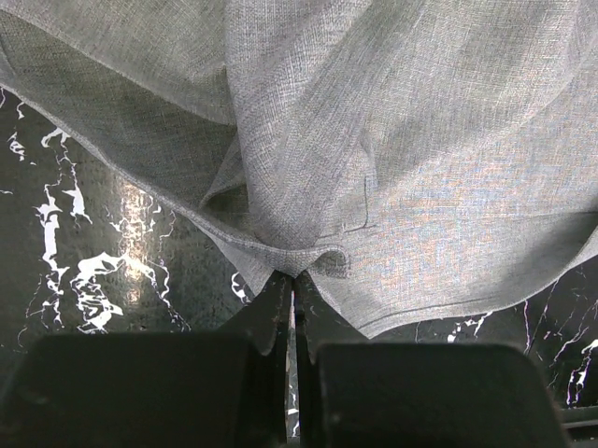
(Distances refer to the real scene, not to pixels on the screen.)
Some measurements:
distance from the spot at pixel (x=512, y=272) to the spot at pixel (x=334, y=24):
23.1 cm
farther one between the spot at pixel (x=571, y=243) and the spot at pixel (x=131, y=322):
the spot at pixel (x=571, y=243)
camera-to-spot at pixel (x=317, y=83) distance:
17.0 cm
